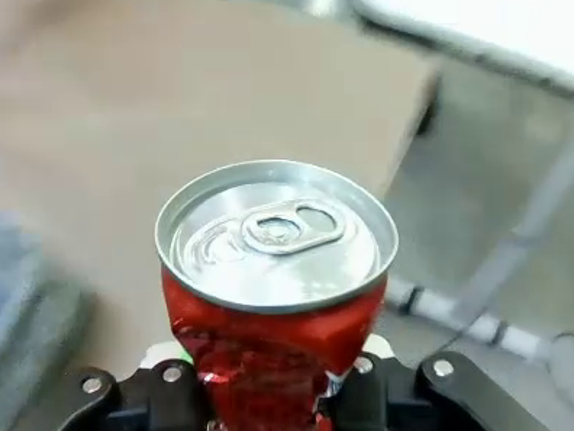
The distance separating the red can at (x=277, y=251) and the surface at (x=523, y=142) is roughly one thousand five hundred twenty-seven millimetres.
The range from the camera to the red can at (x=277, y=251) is ninety-nine millimetres.
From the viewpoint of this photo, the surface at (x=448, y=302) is one thousand one hundred sixty-five millimetres away.
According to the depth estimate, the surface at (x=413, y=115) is three hundred ninety-one millimetres from the camera.
